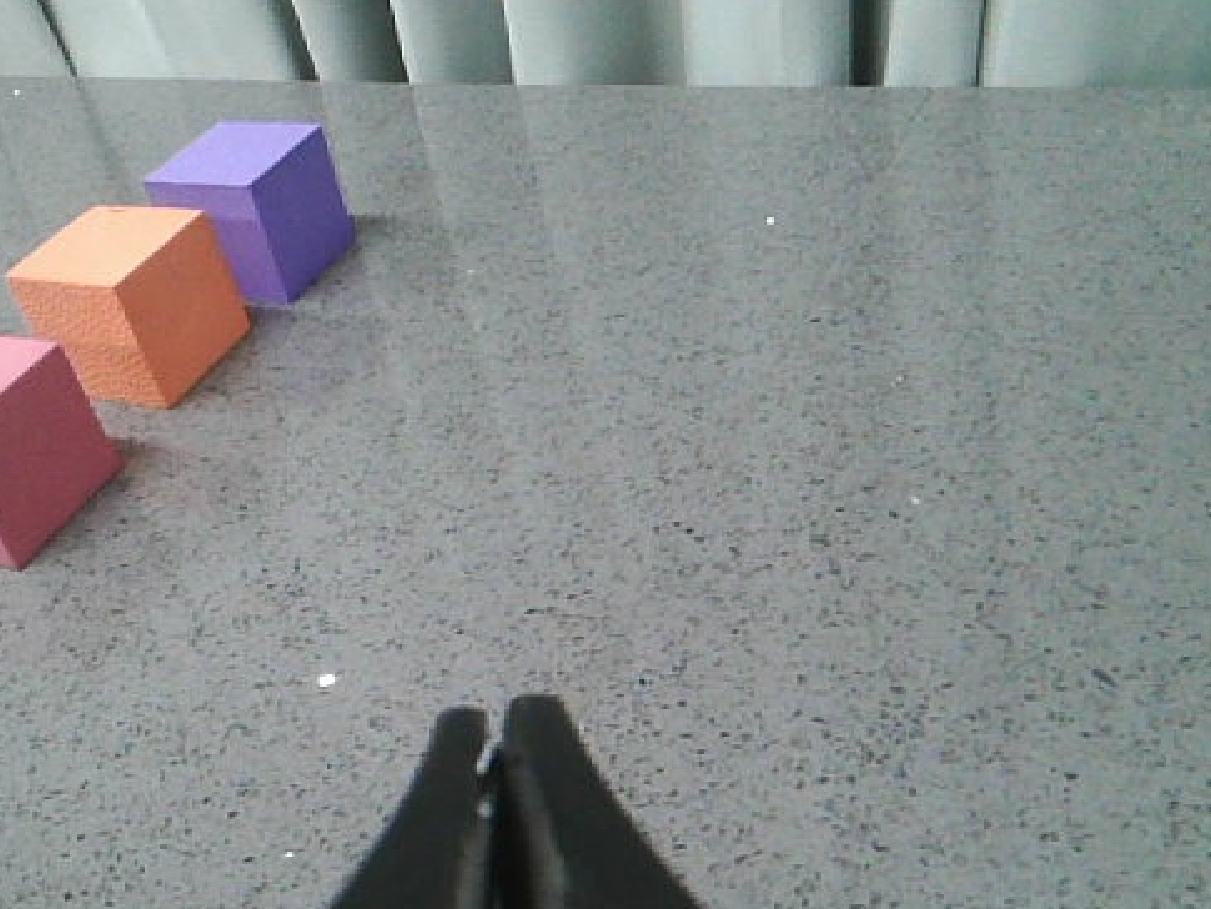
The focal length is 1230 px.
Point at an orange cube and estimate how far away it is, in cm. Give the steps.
Location: (131, 288)
Endpoints: (73, 221), (205, 371)
Size in the image = √((205 − 73)² + (371 − 221)²) = 200 px
Physical size ≈ 8.3 cm
Distance = focal length × physical size ÷ size in the image = 1230 × 8.3 ÷ 200 = 51.0 cm
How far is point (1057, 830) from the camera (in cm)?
28.7
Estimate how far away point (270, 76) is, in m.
0.809
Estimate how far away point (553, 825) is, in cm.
8.9
